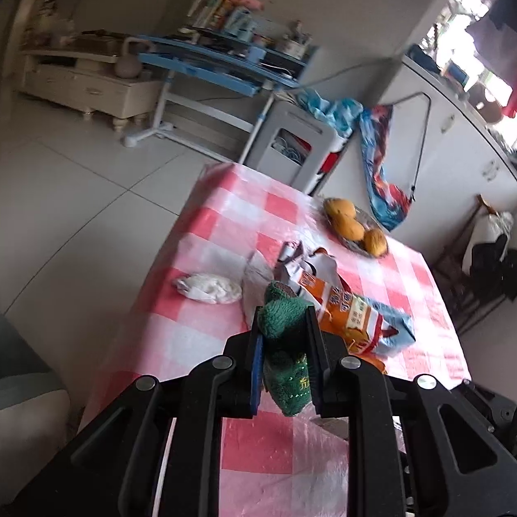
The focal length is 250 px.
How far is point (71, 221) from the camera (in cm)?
61.1
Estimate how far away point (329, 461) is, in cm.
15.0
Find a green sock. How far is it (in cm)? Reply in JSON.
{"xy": [285, 355], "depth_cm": 10.5}
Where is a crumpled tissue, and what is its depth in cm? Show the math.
Location: (208, 288)
Edge pixels: (205, 303), (209, 273)
Apparent span = √((209 - 205)² + (303 - 273)²) = 30 px
True span ≈ 2.6 cm
Depth = focal length · true span / apparent span = 250 · 2.6 / 30 = 21.7 cm
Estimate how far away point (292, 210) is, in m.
0.393
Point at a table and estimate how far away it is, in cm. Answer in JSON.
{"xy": [218, 238], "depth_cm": 27.5}
